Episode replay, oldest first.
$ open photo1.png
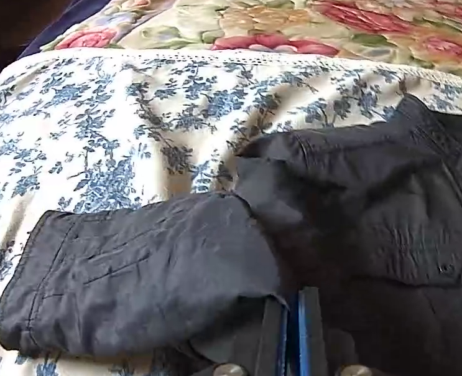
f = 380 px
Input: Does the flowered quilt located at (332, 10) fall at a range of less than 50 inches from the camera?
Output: Yes.
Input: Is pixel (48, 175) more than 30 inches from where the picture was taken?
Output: No.
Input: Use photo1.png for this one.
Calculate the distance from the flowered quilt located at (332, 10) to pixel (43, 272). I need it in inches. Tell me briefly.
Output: Somewhere around 29.7 inches.
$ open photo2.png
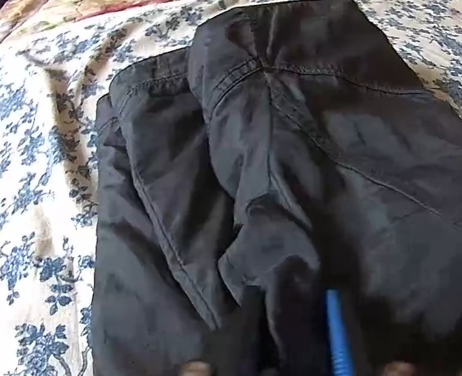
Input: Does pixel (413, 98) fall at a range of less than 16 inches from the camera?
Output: Yes.
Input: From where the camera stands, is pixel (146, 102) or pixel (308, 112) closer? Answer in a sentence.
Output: Pixel (308, 112) is nearer the lens.
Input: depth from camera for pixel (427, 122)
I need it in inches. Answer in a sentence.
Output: I'd say 7.8 inches.
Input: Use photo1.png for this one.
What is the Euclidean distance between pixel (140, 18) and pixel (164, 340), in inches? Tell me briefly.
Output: Somewhere around 25.5 inches.
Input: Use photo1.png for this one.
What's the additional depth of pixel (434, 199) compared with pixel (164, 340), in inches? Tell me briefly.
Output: 5.2 inches behind.
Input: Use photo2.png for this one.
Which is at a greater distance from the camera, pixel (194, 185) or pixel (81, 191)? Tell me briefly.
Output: Pixel (81, 191).
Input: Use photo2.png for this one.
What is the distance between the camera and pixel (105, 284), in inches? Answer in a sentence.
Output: I'd estimate 6.7 inches.
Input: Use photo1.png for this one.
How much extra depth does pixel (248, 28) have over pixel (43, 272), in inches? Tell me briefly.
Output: By about 15.7 inches.
